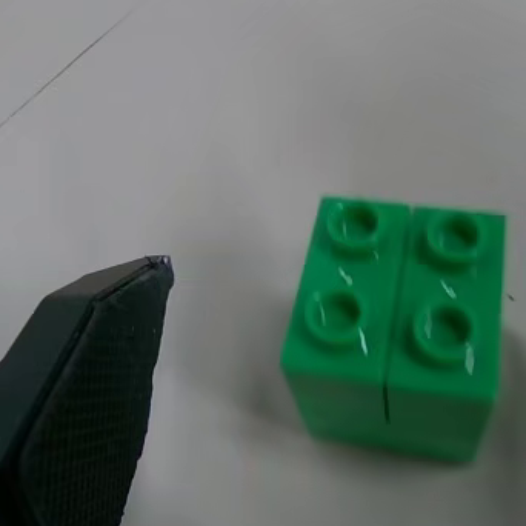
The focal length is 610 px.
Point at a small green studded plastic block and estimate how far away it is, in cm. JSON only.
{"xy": [392, 343], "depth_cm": 8.8}
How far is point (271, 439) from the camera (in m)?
0.112
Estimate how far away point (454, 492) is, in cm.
10.4
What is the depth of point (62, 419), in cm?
6.2
